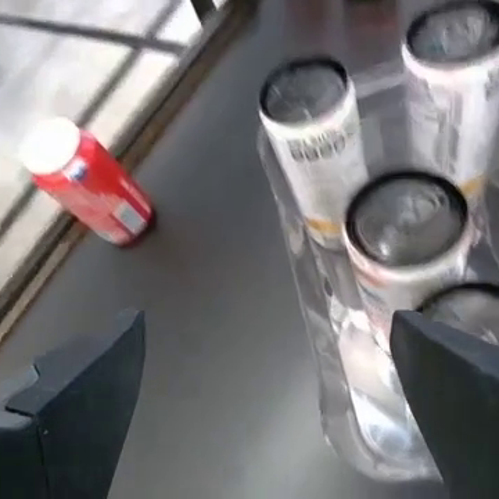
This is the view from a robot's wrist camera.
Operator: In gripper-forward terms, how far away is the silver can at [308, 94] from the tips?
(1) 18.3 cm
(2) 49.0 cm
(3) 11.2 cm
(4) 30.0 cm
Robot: (1) 18.3 cm
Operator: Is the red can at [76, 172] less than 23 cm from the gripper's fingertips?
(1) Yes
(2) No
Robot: (2) No
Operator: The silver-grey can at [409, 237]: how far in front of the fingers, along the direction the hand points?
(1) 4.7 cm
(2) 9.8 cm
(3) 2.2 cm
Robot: (2) 9.8 cm
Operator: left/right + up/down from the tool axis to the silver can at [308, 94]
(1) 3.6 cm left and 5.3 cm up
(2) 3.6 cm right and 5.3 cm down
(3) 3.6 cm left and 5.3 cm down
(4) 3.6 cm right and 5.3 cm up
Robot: (4) 3.6 cm right and 5.3 cm up
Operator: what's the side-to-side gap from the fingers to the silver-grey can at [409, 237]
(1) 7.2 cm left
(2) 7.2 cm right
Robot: (2) 7.2 cm right
